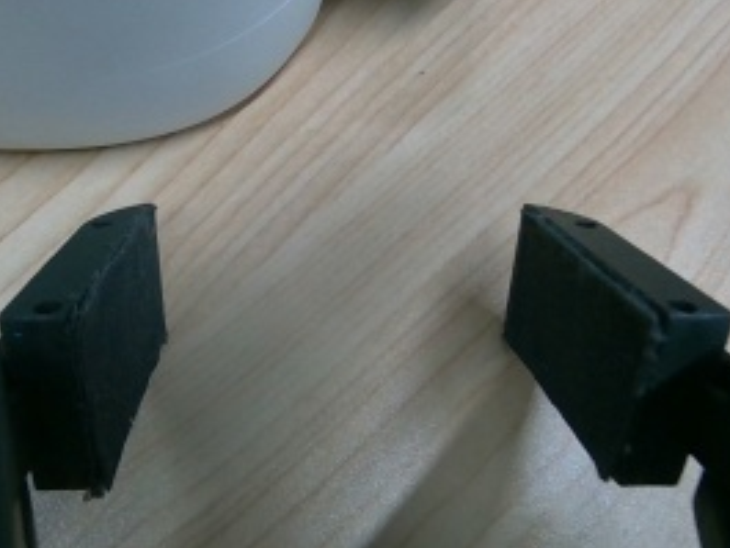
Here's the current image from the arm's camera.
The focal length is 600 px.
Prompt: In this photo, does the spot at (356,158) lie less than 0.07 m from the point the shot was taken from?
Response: no

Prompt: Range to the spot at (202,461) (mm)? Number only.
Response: 93

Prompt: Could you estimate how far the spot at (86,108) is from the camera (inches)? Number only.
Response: 4.0

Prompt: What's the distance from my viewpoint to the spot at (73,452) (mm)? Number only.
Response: 67

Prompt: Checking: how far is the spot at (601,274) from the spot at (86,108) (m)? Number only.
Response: 0.088

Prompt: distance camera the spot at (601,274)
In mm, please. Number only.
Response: 80

